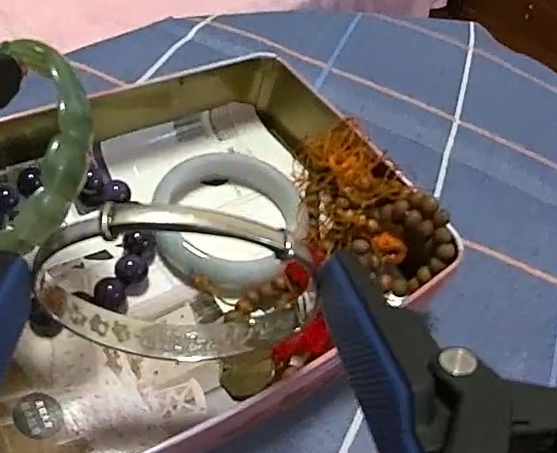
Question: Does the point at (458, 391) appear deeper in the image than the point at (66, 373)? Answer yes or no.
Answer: No.

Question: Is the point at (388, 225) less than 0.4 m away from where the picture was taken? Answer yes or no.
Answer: Yes.

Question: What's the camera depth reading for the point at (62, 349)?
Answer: 0.190 m.

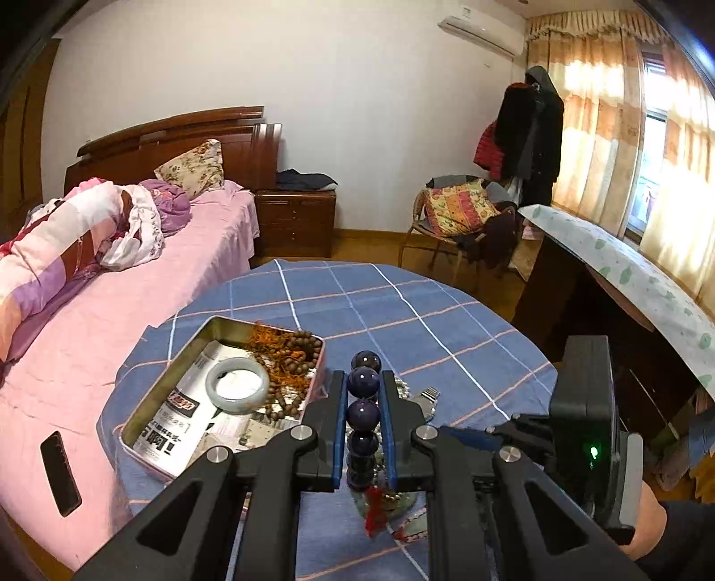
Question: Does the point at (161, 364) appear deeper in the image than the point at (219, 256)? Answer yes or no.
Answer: No.

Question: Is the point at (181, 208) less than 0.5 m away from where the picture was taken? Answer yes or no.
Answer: No.

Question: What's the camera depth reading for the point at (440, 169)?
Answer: 2.091 m.

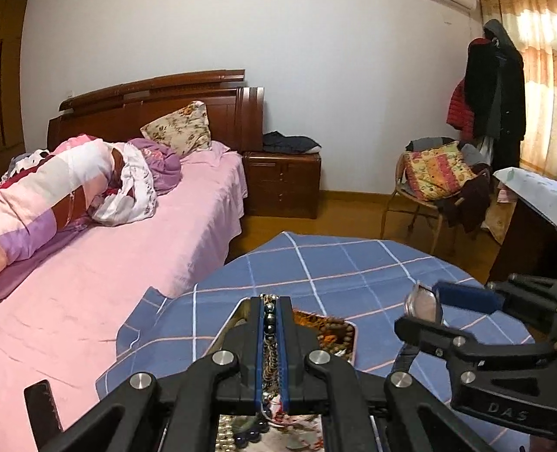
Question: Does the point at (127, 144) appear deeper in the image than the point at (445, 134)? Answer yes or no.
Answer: No.

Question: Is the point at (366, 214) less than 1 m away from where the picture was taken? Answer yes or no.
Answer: No.

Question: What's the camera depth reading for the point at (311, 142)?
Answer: 1.935 m.

